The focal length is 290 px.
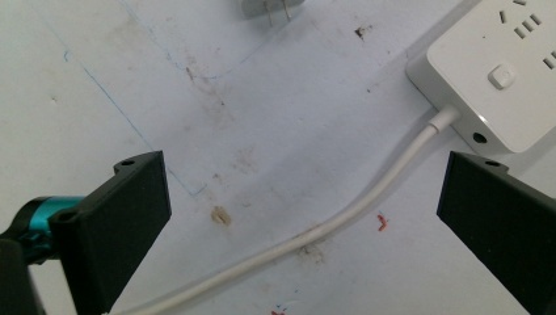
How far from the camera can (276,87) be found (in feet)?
0.675

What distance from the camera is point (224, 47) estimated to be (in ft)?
0.684

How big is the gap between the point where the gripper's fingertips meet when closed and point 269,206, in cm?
9.3

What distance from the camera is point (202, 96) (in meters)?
0.207

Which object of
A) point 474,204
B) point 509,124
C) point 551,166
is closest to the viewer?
point 474,204

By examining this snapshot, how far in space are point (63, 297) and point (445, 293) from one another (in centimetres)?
27.1

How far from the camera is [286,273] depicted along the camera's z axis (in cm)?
19.9

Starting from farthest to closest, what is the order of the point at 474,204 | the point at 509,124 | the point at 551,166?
the point at 551,166 → the point at 509,124 → the point at 474,204

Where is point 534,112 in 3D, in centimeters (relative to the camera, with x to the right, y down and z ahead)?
(15.5, -2.7, 17.1)

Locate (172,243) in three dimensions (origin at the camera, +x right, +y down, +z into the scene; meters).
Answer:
(-0.075, 0.061, 0.203)

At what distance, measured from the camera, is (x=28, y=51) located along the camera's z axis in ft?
0.699

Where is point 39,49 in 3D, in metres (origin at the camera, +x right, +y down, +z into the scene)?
(-0.179, -0.082, 0.213)

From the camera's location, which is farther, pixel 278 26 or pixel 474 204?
pixel 278 26

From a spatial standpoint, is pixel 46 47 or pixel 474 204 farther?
pixel 46 47

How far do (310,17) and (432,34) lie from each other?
89mm

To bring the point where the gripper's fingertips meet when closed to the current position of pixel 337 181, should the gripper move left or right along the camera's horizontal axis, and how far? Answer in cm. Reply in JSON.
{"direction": "right", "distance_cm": 3.2}

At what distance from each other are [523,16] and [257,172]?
0.194 metres

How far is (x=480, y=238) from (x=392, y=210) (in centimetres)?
11.8

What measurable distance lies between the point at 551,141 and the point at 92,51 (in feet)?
1.106

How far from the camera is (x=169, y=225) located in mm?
202

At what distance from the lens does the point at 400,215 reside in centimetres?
19.8

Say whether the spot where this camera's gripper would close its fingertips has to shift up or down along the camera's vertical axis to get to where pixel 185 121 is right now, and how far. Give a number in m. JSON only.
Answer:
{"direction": "up", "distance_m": 0.034}

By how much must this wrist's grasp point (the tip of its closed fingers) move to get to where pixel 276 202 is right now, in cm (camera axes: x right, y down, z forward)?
(-1.1, 2.4, 8.8)

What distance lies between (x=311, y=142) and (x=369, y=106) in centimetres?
4.8

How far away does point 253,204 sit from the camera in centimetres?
20.2

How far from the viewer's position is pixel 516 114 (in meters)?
0.171

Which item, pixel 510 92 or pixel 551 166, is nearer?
pixel 510 92
